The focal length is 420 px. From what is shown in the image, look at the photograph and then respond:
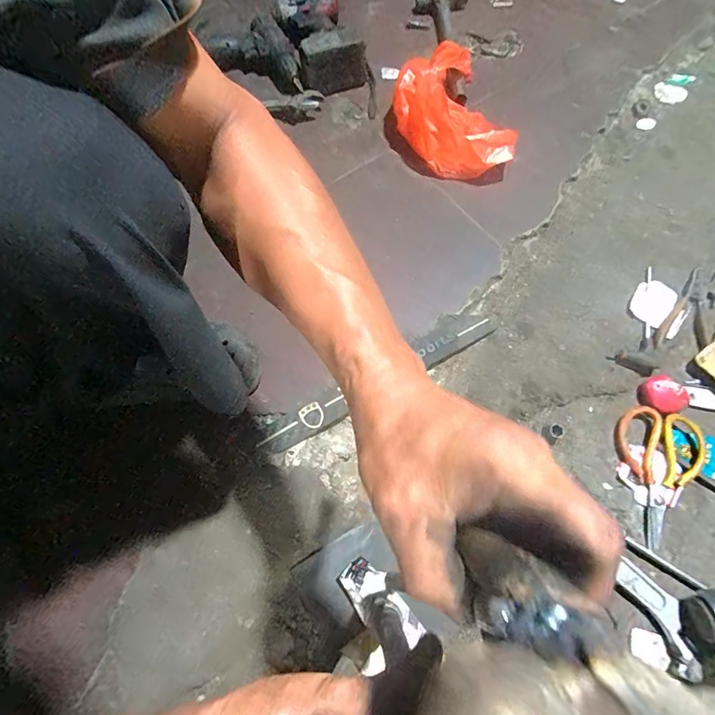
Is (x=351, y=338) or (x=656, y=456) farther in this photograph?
(x=656, y=456)

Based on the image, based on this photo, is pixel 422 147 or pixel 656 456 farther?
pixel 422 147

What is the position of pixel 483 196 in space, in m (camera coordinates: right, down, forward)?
(0.195, -0.248, 0.644)

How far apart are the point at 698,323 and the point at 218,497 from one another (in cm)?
69.4

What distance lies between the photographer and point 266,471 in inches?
19.79

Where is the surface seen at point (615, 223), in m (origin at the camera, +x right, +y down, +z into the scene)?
(0.396, -0.206, 0.639)

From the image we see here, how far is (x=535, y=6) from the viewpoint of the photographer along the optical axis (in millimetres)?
826

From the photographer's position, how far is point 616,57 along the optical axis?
775mm

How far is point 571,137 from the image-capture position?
2.233 ft

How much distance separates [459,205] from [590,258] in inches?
8.24

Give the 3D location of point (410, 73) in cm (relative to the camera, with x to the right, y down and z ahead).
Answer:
(8.3, -44.2, 64.9)

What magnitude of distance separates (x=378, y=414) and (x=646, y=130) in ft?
2.695

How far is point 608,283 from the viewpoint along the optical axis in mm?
605

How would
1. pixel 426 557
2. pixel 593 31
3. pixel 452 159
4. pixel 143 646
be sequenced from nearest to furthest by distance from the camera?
pixel 426 557
pixel 143 646
pixel 452 159
pixel 593 31

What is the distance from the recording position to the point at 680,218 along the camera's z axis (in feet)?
2.121

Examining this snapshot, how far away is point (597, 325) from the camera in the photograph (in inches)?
23.15

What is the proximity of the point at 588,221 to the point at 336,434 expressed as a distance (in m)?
0.500

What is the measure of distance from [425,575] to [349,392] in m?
0.087

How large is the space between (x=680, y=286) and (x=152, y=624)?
0.808m

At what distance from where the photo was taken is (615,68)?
0.773m

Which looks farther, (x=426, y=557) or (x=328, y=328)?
(x=328, y=328)

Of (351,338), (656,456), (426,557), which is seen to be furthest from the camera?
(656,456)

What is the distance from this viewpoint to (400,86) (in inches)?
26.19
